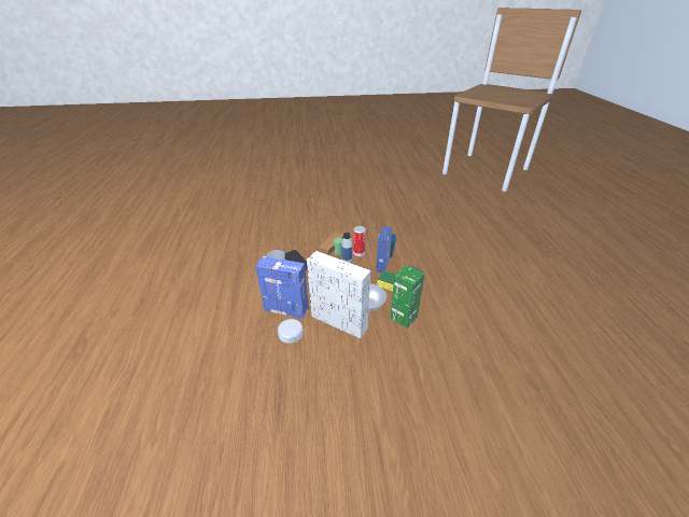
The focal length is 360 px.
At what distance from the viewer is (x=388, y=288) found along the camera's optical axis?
140.1 cm

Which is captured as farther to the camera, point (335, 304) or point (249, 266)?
point (249, 266)

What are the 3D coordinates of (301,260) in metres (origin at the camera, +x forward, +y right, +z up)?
(1.551, -0.186, -0.007)

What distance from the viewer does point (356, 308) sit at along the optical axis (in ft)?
3.727

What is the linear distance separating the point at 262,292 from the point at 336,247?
43.0 centimetres

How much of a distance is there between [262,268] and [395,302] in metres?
0.468

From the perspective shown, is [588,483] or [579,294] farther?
[579,294]

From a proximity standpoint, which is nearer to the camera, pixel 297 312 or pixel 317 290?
pixel 317 290

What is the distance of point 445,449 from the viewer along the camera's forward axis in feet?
3.031

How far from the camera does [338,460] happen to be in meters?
0.905

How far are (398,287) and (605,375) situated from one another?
26.93 inches

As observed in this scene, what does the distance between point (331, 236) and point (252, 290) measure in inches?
17.81

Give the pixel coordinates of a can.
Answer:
(290, 331)

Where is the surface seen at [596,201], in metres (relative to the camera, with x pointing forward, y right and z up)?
(1.959, 1.392, 0.312)

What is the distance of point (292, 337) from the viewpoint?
3.877 ft

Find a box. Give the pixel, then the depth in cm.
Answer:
(283,287), 121.6 cm

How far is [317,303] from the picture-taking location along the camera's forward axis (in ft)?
4.048

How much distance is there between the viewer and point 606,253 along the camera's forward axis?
1585 millimetres

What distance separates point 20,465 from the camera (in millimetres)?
900
